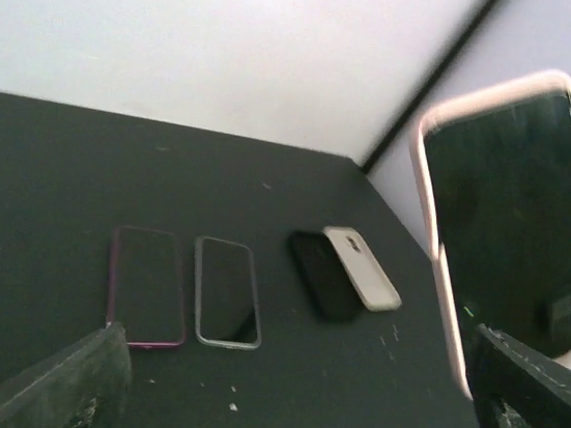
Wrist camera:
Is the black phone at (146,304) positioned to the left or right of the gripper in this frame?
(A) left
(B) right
A
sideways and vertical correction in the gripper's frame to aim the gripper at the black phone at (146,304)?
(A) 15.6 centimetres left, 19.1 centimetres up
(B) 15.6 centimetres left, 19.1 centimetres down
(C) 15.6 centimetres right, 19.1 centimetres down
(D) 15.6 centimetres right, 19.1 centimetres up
B
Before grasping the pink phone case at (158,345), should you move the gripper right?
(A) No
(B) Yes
A
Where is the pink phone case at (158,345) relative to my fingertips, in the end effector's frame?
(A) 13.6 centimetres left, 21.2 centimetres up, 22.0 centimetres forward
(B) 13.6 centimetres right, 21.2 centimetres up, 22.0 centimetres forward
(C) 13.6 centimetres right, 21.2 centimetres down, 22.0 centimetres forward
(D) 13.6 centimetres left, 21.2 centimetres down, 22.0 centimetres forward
D
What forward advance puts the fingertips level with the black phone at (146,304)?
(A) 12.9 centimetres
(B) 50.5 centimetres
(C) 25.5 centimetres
C
